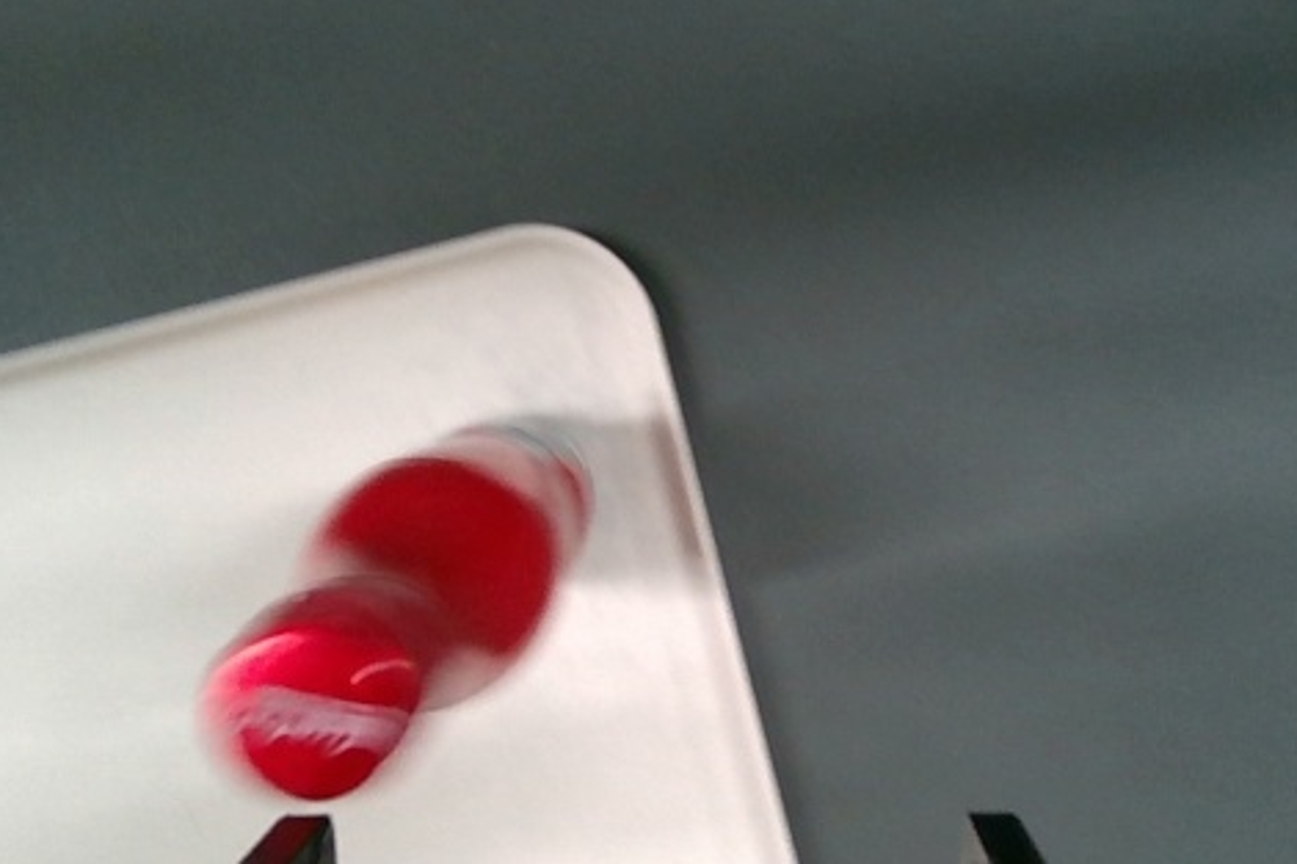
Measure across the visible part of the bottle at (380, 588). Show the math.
True size ≈ 4.6 cm
Endpoints: (315, 539), (495, 676)
Apparent size = √((495 - 315)² + (676 - 539)²) = 226 px
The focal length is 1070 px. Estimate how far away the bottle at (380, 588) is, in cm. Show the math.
Distance from the camera = focal length · true size / apparent size = 1070 · 4.6 / 226 = 21.8 cm
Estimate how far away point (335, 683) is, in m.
0.171
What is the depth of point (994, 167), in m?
0.316
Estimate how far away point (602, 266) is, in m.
0.312
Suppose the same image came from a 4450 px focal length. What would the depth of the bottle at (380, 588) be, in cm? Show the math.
Distance from the camera = focal length · true size / apparent size = 4450 · 4.6 / 226 = 90.6 cm
